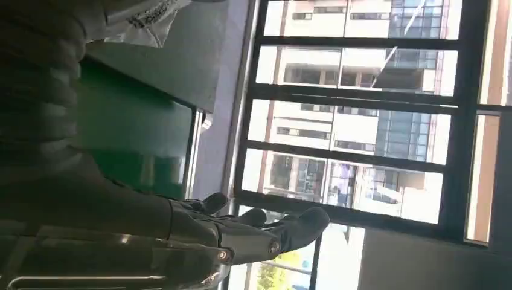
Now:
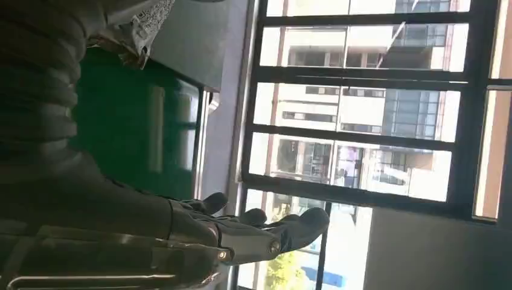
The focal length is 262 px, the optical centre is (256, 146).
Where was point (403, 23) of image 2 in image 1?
[395, 48]
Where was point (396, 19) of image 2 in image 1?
[388, 43]
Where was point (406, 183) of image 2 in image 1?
[399, 202]
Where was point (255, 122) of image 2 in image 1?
[249, 138]
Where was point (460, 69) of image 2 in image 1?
[451, 94]
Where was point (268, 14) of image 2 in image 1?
[265, 34]
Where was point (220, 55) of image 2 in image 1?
[214, 77]
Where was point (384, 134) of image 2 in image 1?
[377, 153]
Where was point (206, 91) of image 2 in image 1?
[199, 112]
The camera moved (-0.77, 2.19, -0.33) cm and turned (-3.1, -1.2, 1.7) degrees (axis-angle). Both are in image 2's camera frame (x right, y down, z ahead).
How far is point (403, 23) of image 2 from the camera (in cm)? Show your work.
Match in image 1: (395, 48)
Lens distortion: small
Without the rotation = (395, 48) rotated by (3.1, 1.2, -1.7) degrees = (402, 26)
Disparity in y = 26 − 23 = 3 px, too small to triangulate
Estimated depth ≈ 230.8 cm
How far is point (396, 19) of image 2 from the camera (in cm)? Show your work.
Match in image 1: (388, 43)
Lens distortion: small
Without the rotation = (388, 43) rotated by (3.1, 1.2, -1.7) degrees = (395, 21)
Disparity in y = 21 − 19 = 2 px, too small to triangulate
Estimated depth ≈ 232.3 cm
